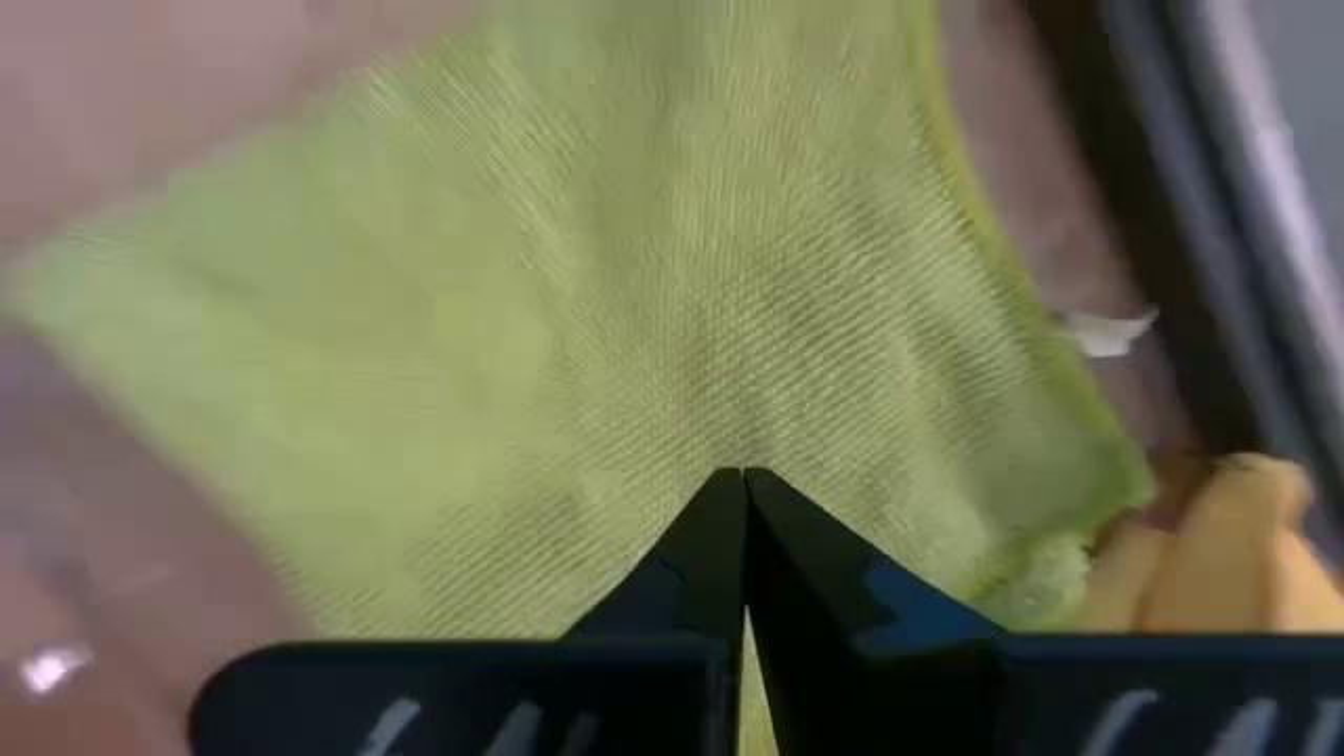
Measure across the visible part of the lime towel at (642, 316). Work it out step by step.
Actual span ≈ 20.7 cm
Edge pixels: (39, 329), (1042, 308)
Span in pixels = sqrt((1042 - 39)^2 + (329 - 308)^2) = 1003 px
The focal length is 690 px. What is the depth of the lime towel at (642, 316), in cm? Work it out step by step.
Distance = focal length * actual span / span in pixels = 690 * 20.7 / 1003 = 14.2 cm
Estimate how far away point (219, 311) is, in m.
0.135
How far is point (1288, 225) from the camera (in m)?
0.148
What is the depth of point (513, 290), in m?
0.141
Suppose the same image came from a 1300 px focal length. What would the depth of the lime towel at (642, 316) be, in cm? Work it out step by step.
Distance = focal length * actual span / span in pixels = 1300 * 20.7 / 1003 = 26.8 cm
